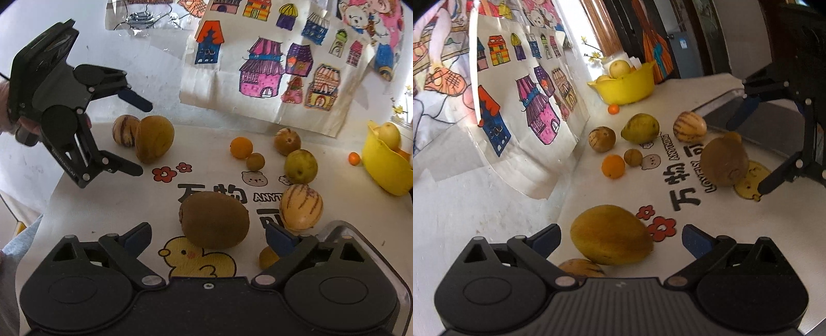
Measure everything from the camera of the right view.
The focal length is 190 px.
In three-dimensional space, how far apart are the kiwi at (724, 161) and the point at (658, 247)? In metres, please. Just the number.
0.109

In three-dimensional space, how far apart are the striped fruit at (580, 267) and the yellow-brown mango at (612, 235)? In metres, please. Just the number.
0.036

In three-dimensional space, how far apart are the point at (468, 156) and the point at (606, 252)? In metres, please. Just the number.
0.155

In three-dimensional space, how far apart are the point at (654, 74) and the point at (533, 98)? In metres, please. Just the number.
0.950

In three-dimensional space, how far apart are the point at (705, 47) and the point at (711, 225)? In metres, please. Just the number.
2.610

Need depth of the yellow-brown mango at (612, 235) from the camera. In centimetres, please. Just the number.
14.6

